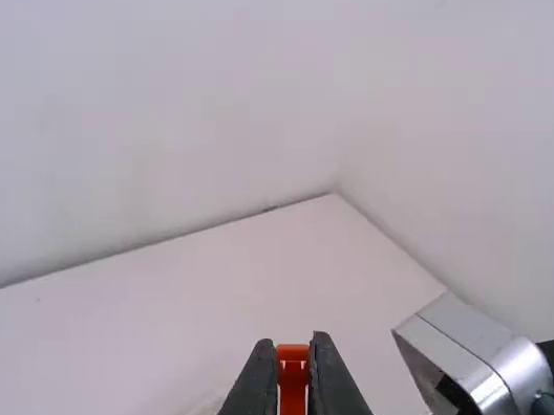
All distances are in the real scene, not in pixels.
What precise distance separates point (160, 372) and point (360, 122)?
0.648m

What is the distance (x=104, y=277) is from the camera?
0.545 meters

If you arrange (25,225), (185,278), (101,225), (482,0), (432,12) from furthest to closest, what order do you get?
(432,12), (482,0), (185,278), (101,225), (25,225)

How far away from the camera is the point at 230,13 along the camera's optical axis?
1.560 feet

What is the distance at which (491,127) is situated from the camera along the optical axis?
0.757 meters

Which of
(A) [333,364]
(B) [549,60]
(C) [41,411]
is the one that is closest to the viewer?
(A) [333,364]

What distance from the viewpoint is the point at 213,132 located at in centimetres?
58.6

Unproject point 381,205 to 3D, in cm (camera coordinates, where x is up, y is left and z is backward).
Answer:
(0.4, -24.3, -94.7)

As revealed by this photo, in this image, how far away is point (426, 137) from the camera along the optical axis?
0.843 m

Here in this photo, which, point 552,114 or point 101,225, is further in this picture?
point 552,114

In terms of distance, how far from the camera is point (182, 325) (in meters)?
0.534

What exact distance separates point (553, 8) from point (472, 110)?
7.94 inches

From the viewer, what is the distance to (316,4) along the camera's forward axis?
1.845 ft

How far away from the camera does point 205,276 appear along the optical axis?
0.619m

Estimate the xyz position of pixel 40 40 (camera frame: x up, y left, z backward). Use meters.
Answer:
(0.144, 0.204, -0.358)

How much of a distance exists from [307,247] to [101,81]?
0.484m

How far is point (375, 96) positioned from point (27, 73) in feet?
2.194

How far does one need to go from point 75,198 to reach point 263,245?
0.335 meters

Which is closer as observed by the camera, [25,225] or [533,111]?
[25,225]

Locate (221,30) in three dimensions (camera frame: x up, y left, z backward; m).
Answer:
(0.209, 0.065, -0.485)

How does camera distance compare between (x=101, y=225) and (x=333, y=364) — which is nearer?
(x=333, y=364)

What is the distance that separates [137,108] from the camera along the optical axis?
473mm

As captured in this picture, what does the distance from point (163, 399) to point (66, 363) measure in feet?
0.357
